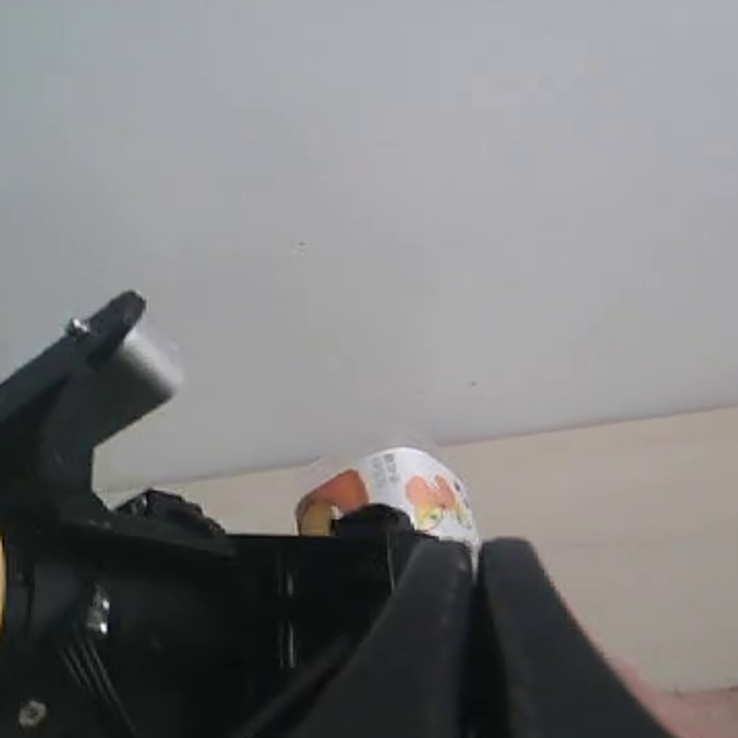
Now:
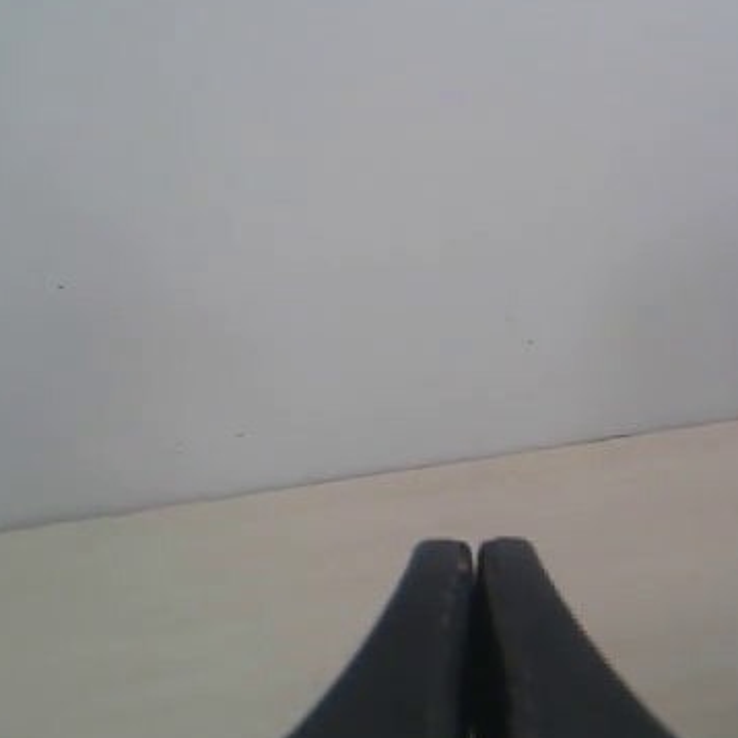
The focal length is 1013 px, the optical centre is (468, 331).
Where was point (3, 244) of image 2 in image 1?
[254, 203]
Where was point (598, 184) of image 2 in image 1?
out of view
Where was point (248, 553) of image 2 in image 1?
[492, 505]
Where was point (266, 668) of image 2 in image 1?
hidden
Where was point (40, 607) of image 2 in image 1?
hidden
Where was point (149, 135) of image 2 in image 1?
[388, 89]
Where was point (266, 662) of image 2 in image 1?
hidden
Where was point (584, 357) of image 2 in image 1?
out of view
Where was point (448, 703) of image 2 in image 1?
on the gripper
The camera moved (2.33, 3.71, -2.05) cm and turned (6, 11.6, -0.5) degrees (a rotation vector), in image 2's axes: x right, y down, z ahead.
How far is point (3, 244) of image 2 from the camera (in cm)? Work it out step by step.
Same point in image 1: (254, 203)
Lens distortion: small
Without the rotation = (254, 203) rotated by (-6, -11.6, 0.5) degrees = (30, 302)
Parallax in y = 302 − 244 = 58 px
Pixels from centre = 302 − 331 = -29 px
Depth = (focal length × move down − pixels from centre × move ahead) ÷ parallax = (1013 × 3.71 − (-29) × (-2.05)) ÷ 58 = (3758.23 − 59.45) ÷ 58 = 3698.78 ÷ 58 = 63.8 cm
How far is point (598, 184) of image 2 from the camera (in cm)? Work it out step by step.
Same point in image 1: out of view, so can't triangulate
Depth ≈ 66.3 cm
